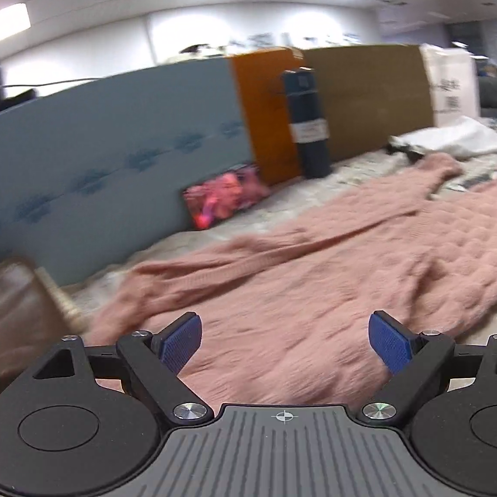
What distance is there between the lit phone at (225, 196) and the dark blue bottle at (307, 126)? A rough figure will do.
I get 0.21m.
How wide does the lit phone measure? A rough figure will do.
It measures about 0.07m.
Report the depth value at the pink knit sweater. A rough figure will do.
Approximately 0.29m.
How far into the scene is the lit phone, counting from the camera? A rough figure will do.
Estimated at 0.52m.
